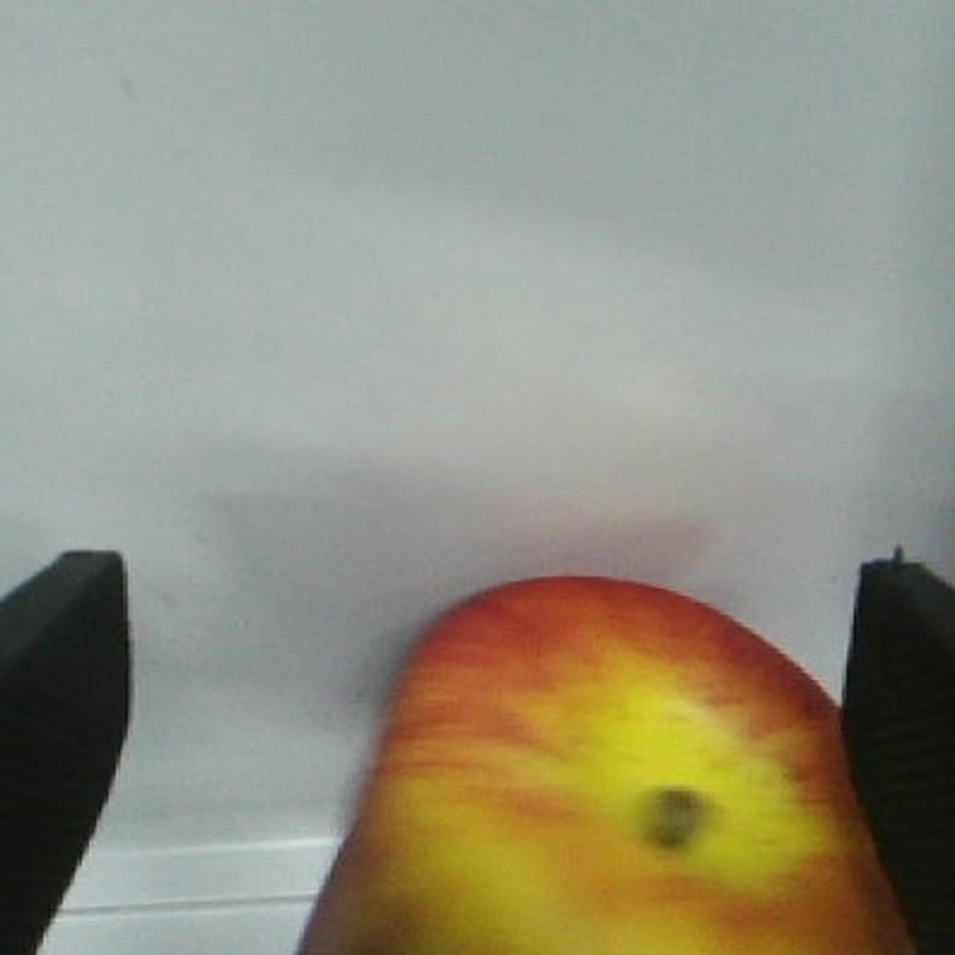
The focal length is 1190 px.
how far the apple from gripper fingers
(A) 0.054m
(B) 0.026m
(C) 0.112m

(B) 0.026m

